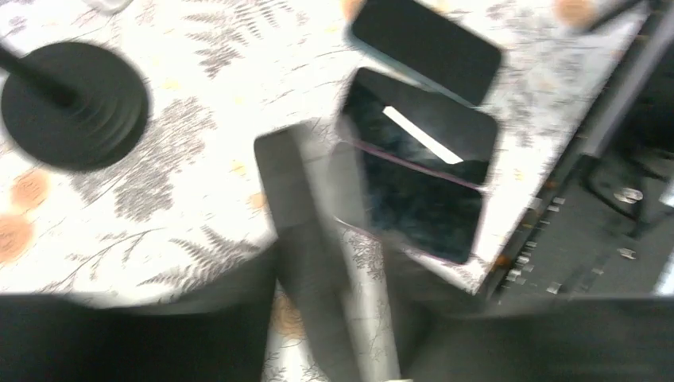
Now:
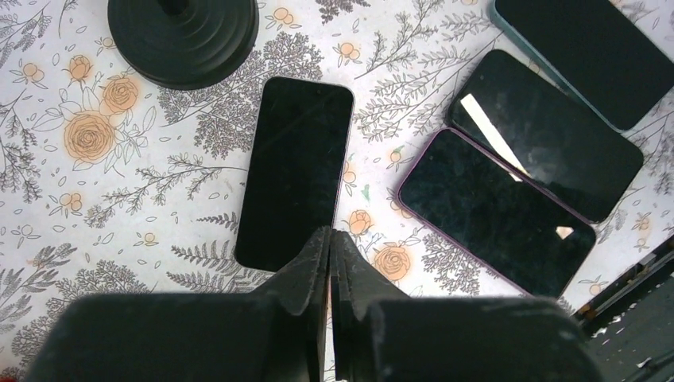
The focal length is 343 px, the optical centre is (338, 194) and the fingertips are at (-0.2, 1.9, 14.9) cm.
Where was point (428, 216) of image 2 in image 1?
[347, 219]
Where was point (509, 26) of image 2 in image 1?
[369, 46]
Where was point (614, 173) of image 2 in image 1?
[481, 141]
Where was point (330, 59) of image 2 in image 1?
[221, 110]
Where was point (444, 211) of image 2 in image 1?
[359, 211]
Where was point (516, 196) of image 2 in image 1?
[412, 183]
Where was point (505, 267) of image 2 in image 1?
[422, 244]
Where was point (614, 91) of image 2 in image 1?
[461, 77]
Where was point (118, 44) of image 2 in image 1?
[20, 144]
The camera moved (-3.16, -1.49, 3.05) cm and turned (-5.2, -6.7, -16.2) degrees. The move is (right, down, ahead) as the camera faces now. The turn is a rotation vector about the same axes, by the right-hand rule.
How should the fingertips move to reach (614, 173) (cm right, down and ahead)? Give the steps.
In image 1: (481, 141)
Lens distortion: small
Corrected for the turn = (481, 141) rotated by (5.2, 6.7, 16.2) degrees = (547, 156)
Parallax in x = 547 − 614 = -67 px
Pixels from centre = 547 − 338 = 209 px
Depth = (focal length × move right − pixels from centre × move ahead) ÷ parallax = (343 × (-3.16) − 209 × 3.05) ÷ (-67) = (-1083.88 − 637.45) ÷ (-67) = -1721.33 ÷ (-67) = 25.7 cm
Right of the camera ≈ 21.0 cm
Down from the camera ≈ -1.6 cm
Offset = (right, down, depth) − fingertips = (21.0, -1.6, 25.7) − (-0.2, 1.9, 14.9) = (21.2, -3.5, 10.8) cm
Between the fingers? no
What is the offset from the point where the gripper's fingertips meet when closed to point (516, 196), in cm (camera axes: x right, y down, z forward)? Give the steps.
In image 1: (412, 183)
Lens distortion: small
Corrected for the turn = (412, 183) rotated by (5.2, 6.7, 16.2) degrees = (460, 179)
Parallax in x = 460 − 516 = -56 px
Pixels from centre = 460 − 338 = 122 px
Depth = (focal length × move right − pixels from centre × move ahead) ÷ parallax = (343 × (-3.16) − 122 × 3.05) ÷ (-56) = (-1083.88 − 372.1) ÷ (-56) = -1455.98 ÷ (-56) = 26.0 cm
Right of the camera = (x − centre x) × depth ÷ focal length = (516 − 338) × 26.0 ÷ 343 = 13.5 cm
Down from the camera = (y − centre y) × depth ÷ focal length = (196 − 194) × 26.0 ÷ 343 = 0.2 cm
Offset = (right, down, depth) − fingertips = (13.5, 0.2, 26.0) − (-0.2, 1.9, 14.9) = (13.7, -1.7, 11.1) cm
Between the fingers? no
